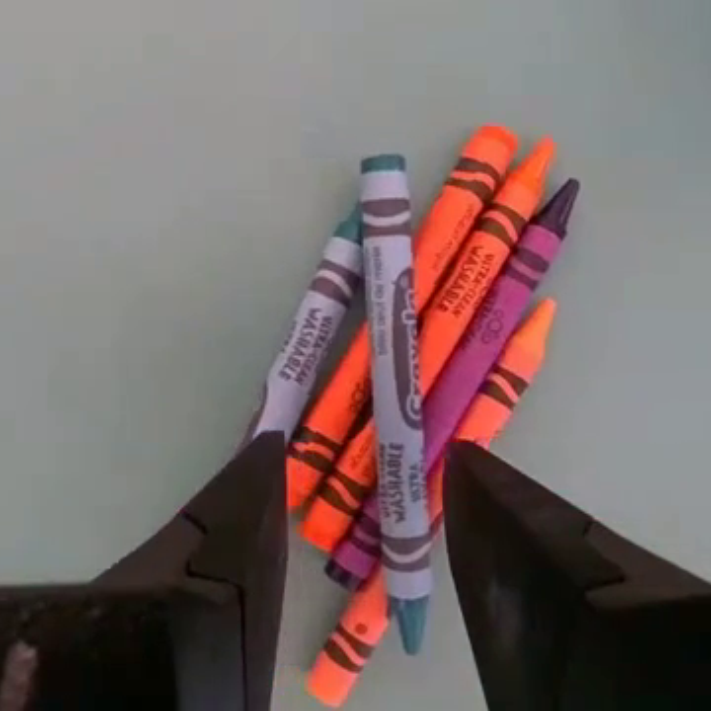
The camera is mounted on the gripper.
> Tell me how to nudge the arm so it's aiming right at the blue-grey crayon at pixel (392, 374).
0.6 cm to the right; 1.2 cm up.
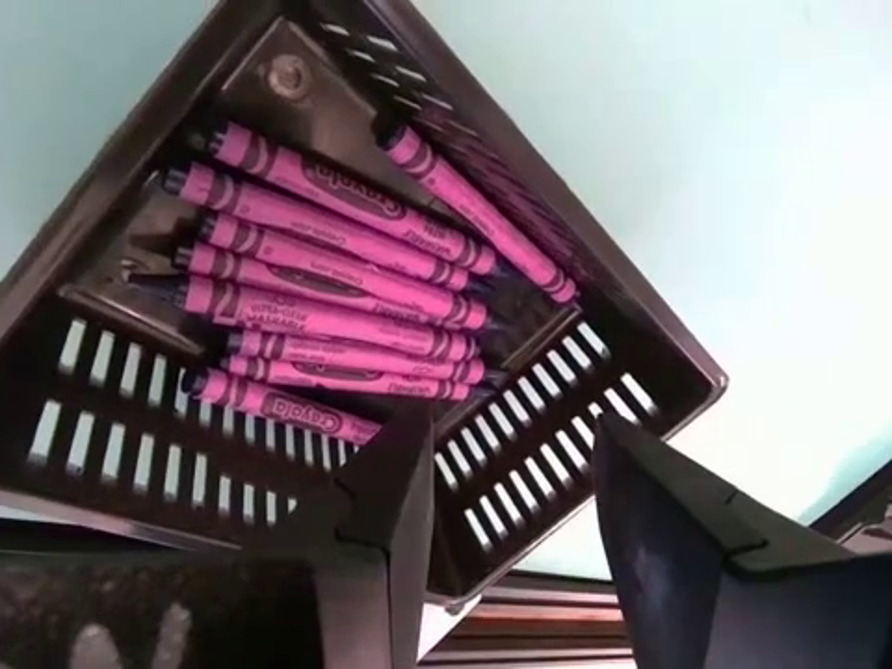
> Tell me how to nudge the arm so it's aiming right at the black basket at pixel (121, 448).
8.2 cm to the left; 1.2 cm down.
